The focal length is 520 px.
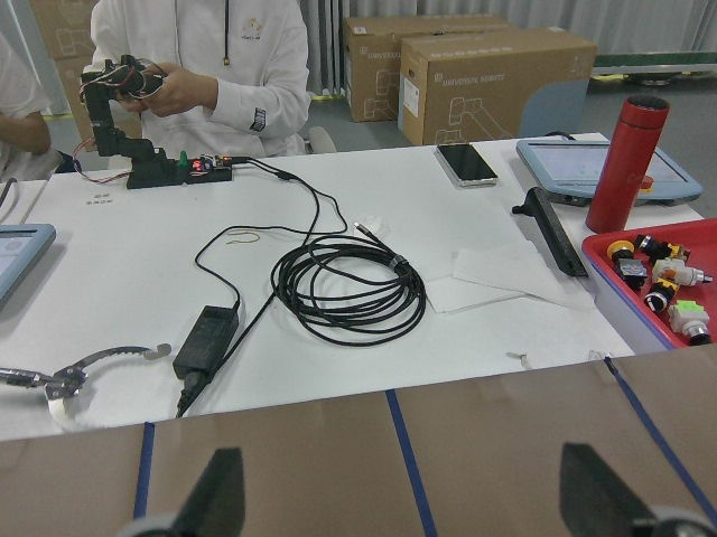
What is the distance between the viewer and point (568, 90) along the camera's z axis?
2645 mm

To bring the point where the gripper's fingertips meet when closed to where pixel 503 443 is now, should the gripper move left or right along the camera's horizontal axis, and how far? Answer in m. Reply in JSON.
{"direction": "right", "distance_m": 0.122}

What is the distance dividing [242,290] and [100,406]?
24.3 cm

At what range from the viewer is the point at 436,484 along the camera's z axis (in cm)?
45.6

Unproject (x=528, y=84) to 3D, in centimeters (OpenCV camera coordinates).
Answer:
(82.6, -91.1, 257.1)

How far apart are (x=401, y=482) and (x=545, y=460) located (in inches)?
5.26

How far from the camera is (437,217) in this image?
0.909 m

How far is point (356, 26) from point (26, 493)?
284.7 centimetres

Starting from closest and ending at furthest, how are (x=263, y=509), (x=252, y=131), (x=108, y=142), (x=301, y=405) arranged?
(x=263, y=509) < (x=301, y=405) < (x=108, y=142) < (x=252, y=131)

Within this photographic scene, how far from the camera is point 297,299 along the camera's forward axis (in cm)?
73.9

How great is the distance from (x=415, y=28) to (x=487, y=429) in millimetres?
2748

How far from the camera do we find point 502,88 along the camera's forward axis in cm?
254.7

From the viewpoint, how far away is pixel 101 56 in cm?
126.0

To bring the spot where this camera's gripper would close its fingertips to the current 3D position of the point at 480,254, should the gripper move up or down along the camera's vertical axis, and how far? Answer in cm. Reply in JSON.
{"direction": "up", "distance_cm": 8.0}

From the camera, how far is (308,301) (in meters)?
0.741

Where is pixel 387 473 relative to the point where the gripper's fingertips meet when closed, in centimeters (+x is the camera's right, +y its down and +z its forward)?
(1.2, 12.6, 30.5)

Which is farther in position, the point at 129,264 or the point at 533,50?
the point at 533,50

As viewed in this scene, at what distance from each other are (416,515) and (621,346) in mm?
396

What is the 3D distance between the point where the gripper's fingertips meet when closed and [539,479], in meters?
0.358

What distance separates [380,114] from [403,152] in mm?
1982

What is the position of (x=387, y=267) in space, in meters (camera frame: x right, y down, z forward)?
(0.040, -0.001, 0.800)

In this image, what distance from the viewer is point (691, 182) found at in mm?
942

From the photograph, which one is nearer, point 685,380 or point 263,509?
point 263,509

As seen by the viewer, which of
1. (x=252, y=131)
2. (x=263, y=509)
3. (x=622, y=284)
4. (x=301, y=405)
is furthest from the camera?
(x=252, y=131)

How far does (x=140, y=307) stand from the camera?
0.736m

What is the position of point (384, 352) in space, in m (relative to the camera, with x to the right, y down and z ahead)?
(0.031, 0.109, 0.672)

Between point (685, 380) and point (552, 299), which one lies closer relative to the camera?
point (685, 380)
